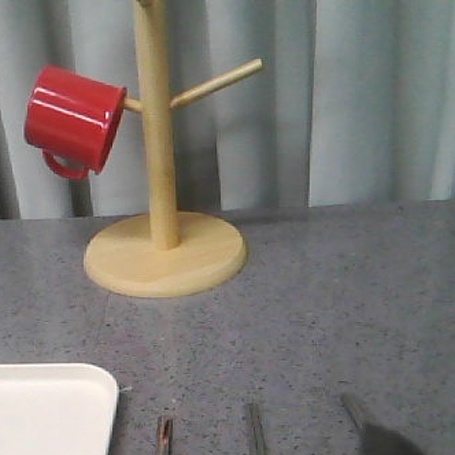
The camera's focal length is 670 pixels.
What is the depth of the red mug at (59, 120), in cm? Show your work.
Real size ≈ 7.0 cm
Opposite edges: (28, 111), (113, 138)
Size in the image = √((113 - 28)² + (138 - 111)²) = 89 px
Distance from the camera = focal length × real size / size in the image = 670 × 7.0 / 89 = 52.7 cm
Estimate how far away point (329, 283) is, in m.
0.558
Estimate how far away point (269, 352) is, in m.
0.485
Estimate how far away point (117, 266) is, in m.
0.589
